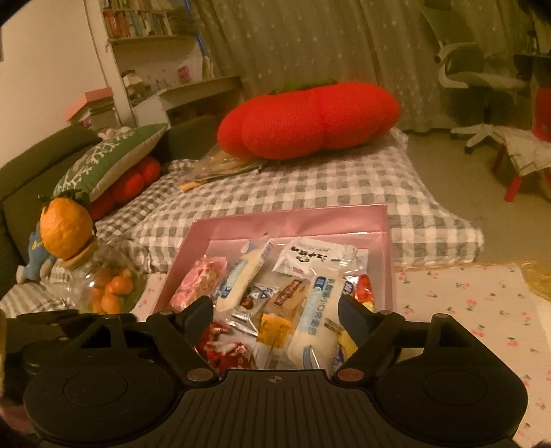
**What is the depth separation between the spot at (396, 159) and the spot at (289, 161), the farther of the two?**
76 mm

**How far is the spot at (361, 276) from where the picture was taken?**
241 mm

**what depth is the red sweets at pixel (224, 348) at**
222 mm

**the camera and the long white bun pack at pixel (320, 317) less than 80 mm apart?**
no

